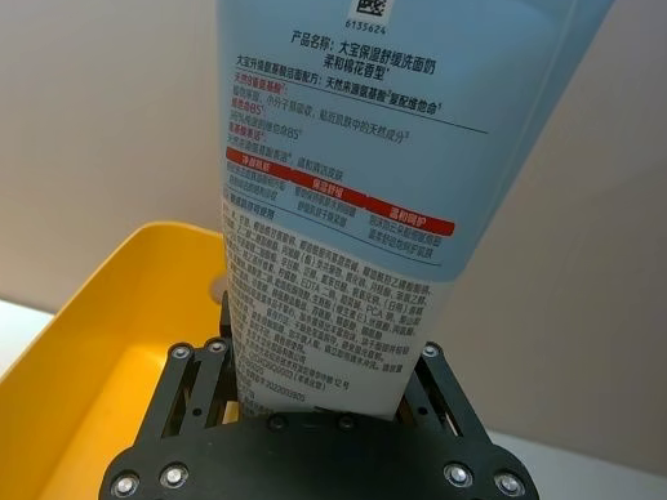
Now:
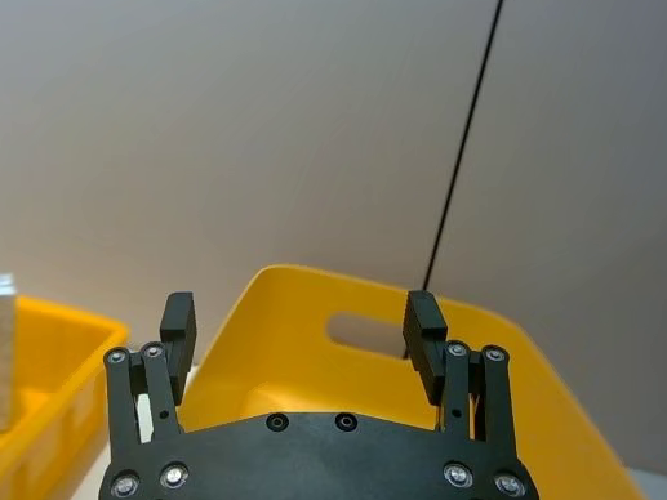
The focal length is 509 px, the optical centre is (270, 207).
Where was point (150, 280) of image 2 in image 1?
[22, 225]
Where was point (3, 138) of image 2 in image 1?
out of view
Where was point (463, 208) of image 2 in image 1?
hidden
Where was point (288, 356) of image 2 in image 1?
[168, 314]
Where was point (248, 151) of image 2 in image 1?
[137, 93]
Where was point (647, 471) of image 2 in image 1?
[498, 428]
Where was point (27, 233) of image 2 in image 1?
out of view
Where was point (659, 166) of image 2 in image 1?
[550, 151]
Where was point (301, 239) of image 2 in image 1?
[190, 193]
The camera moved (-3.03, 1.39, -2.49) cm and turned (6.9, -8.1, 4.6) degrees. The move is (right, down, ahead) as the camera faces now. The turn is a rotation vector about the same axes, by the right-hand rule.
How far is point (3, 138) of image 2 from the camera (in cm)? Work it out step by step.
Same point in image 1: out of view, so can't triangulate
Depth by eye ≈ 43.5 cm
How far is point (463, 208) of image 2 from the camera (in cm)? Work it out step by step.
Same point in image 1: hidden, so can't triangulate
Depth by eye ≈ 40.0 cm
